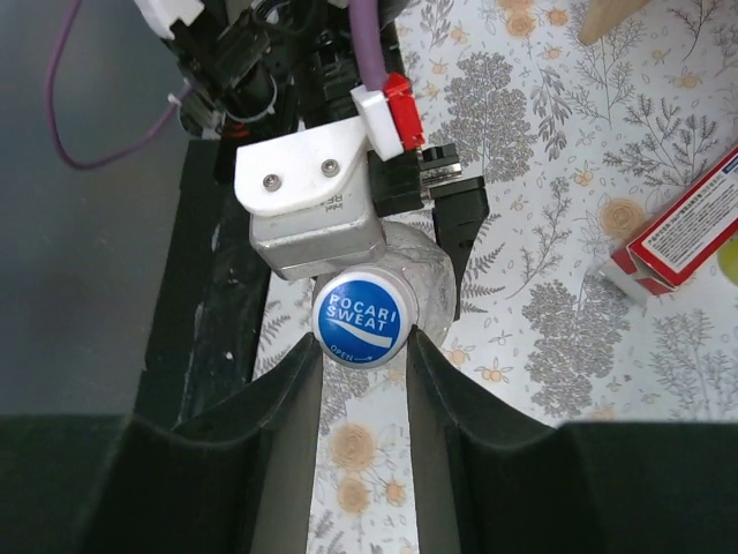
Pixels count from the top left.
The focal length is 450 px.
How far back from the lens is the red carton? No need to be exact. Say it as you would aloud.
Thirty-seven centimetres.
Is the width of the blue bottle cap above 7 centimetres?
No.
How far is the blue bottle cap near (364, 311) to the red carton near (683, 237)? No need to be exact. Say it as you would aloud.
Thirty-five centimetres.
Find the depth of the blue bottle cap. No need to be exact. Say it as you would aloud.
Thirteen centimetres.
